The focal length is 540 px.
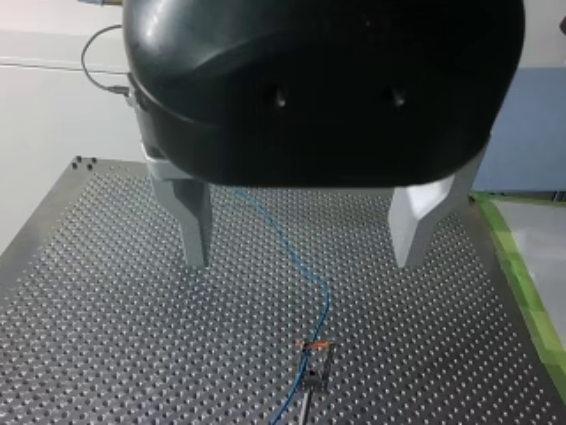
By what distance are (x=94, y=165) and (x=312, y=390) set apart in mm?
741

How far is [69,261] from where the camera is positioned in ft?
2.67

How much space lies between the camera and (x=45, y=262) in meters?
0.81

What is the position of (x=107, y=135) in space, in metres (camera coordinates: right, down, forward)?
(-0.519, -0.227, 1.577)

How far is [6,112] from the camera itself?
5.040 ft

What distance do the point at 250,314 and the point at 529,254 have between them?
1.711 ft

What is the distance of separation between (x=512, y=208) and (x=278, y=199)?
1.536ft

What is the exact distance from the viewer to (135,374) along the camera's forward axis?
0.65 meters

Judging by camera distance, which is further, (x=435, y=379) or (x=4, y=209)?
(x=4, y=209)

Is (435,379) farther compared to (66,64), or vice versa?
(66,64)

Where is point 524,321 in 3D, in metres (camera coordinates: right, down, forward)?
(0.354, 0.160, 0.802)

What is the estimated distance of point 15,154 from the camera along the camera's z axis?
1.61 metres

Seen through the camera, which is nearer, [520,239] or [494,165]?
[520,239]

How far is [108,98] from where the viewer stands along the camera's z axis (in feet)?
4.97

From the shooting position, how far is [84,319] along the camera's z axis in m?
0.71

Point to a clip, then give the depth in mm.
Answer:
[313, 358], 502 mm

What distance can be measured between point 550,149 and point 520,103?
0.17m

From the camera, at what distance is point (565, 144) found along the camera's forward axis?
1.22m
